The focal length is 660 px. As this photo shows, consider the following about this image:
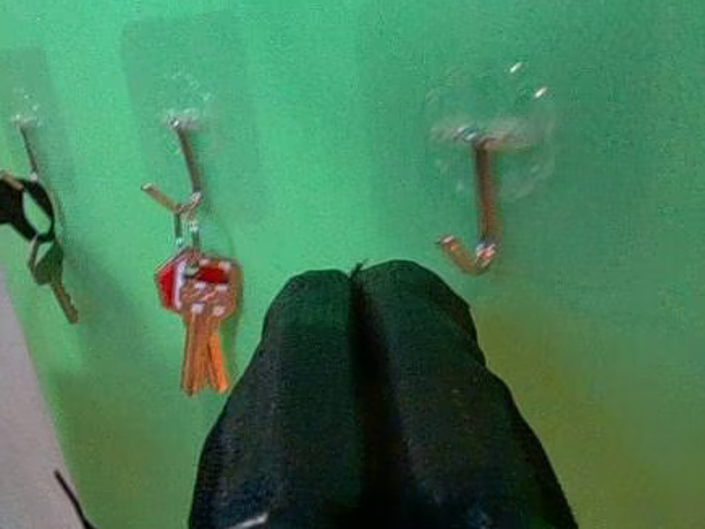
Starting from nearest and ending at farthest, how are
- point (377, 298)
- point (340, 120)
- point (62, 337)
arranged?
point (377, 298) → point (340, 120) → point (62, 337)

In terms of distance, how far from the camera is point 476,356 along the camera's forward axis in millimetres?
79

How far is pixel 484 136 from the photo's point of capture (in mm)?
112

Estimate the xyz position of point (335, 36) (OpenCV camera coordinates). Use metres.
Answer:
(-0.003, -0.044, 0.124)

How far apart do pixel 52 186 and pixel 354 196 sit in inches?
6.07

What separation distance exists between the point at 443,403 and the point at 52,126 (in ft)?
0.66

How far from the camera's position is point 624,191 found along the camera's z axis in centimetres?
10.2

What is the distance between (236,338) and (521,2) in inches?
4.90

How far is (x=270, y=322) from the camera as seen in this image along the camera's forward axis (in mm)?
84

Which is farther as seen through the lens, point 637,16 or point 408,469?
point 637,16

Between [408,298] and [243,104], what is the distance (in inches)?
3.26

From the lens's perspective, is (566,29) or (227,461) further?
(566,29)

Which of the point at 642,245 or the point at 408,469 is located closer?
the point at 408,469

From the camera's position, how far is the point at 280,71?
0.14 meters

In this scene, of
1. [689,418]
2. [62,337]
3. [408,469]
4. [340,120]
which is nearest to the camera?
[408,469]

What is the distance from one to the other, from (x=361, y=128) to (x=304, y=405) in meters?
0.07

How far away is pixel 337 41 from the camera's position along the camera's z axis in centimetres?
12.5

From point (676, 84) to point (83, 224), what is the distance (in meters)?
0.20

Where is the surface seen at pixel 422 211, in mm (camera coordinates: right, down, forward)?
(13, -10, 126)

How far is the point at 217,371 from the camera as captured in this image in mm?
193

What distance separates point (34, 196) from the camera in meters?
0.24

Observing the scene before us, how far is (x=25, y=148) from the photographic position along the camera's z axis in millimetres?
243

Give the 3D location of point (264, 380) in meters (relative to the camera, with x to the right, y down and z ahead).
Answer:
(-0.010, 0.012, 0.070)
